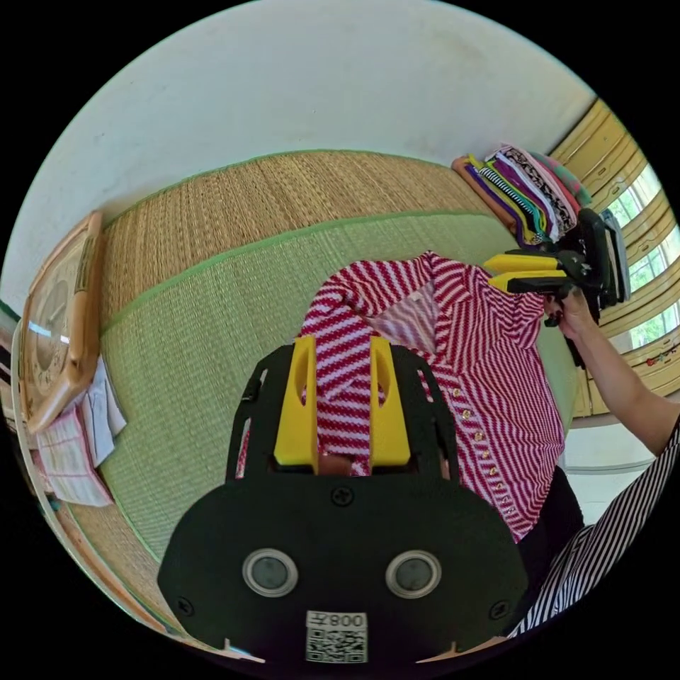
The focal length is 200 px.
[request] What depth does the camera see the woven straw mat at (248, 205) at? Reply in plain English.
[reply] The woven straw mat at (248, 205) sits 25.0 cm from the camera.
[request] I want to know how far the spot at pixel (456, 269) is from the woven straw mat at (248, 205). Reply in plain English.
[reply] The straight-line distance between the spot at pixel (456, 269) and the woven straw mat at (248, 205) is 36.8 cm.
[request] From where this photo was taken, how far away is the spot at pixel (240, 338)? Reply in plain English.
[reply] In camera coordinates, the spot at pixel (240, 338) has a depth of 20.5 cm.
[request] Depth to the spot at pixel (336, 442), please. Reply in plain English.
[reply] From where the picture was taken, the spot at pixel (336, 442) is about 20.0 cm away.
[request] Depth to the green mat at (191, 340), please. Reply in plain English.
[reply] In this image, the depth of the green mat at (191, 340) is roughly 19.0 cm.
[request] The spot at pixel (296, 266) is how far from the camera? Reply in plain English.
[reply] The depth of the spot at pixel (296, 266) is 24.4 cm.
